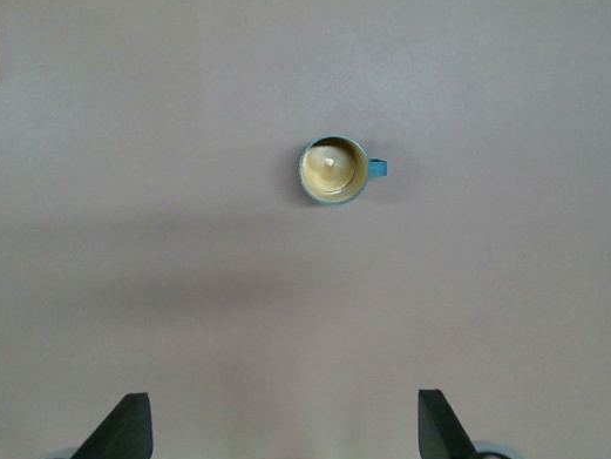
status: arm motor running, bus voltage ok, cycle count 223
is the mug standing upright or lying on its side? standing upright
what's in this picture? a blue-rimmed mug with a cream inside sits on a plain greyish surface, seen from above, with two dark gripper fingers at the bottom edge.
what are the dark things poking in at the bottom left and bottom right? gripper fingers
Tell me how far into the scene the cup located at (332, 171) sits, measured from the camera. Roughly 61.6 cm.
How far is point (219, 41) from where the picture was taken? Roughly 59.0 cm.
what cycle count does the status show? 223
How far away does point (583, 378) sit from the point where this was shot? Roughly 67.7 cm.
